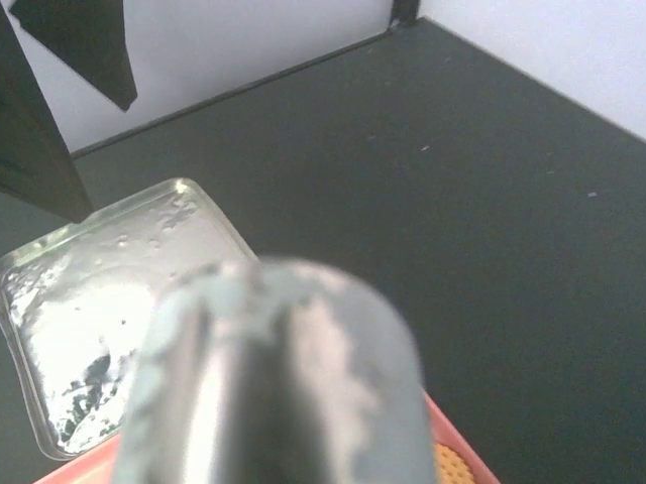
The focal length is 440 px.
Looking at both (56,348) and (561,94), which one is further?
(561,94)

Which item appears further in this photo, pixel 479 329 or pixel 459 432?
pixel 479 329

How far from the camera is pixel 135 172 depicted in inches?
16.30

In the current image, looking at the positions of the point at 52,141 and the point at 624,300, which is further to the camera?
the point at 624,300

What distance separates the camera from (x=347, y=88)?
0.51 meters

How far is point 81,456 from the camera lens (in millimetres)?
259

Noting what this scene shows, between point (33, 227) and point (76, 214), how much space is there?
247 mm

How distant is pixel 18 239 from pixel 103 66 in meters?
0.22

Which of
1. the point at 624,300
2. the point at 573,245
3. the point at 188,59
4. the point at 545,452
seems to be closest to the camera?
the point at 545,452

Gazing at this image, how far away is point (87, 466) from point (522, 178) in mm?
424

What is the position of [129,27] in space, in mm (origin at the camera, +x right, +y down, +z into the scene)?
(-203, -225, 439)

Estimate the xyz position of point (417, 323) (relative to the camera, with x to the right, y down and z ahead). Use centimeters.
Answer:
(6.9, 6.0, 33.0)

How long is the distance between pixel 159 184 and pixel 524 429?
13.46 inches

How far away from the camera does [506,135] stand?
46.9 centimetres

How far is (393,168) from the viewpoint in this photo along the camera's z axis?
43.1 cm

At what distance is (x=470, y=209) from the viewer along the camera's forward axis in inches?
15.85

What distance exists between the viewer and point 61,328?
1.013 ft

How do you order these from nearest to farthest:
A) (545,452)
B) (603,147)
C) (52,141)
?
(52,141), (545,452), (603,147)

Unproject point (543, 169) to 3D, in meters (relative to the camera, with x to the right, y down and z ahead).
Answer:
(0.211, -0.069, 0.439)

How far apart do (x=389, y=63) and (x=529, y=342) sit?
1.228ft

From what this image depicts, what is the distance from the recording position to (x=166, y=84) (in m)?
0.50

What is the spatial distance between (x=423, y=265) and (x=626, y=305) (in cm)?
15.1

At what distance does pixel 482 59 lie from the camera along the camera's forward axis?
55.8 cm
